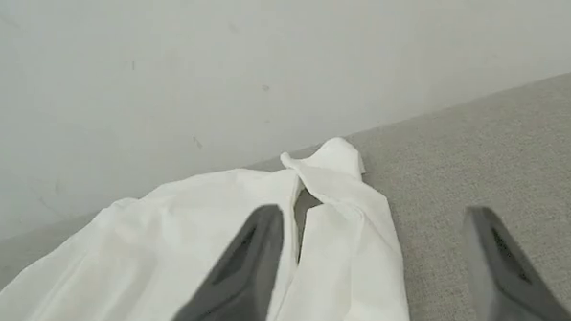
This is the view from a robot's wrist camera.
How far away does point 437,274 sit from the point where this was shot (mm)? about 280 mm
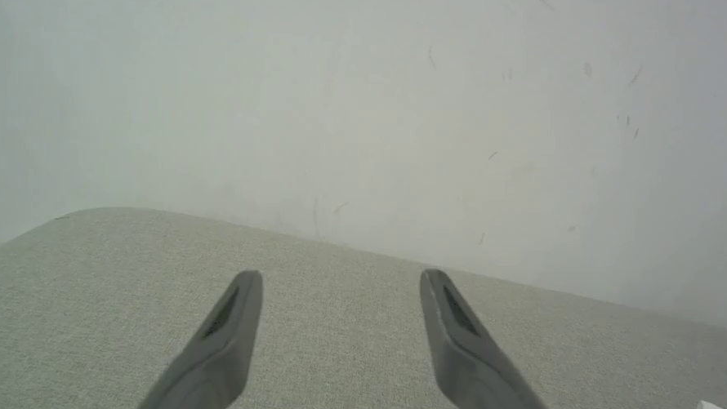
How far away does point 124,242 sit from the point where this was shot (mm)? about 397 mm
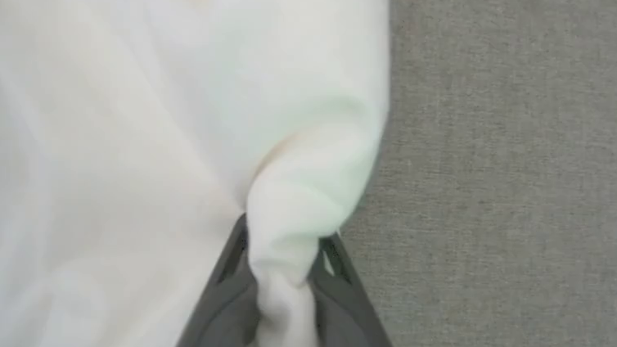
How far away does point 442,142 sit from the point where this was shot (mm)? about 164 mm
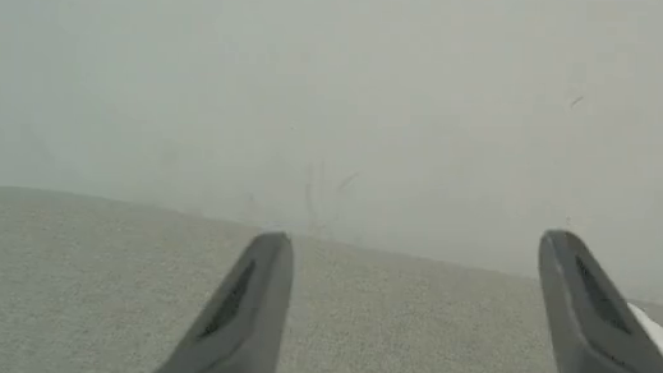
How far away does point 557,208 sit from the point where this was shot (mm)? about 595 mm
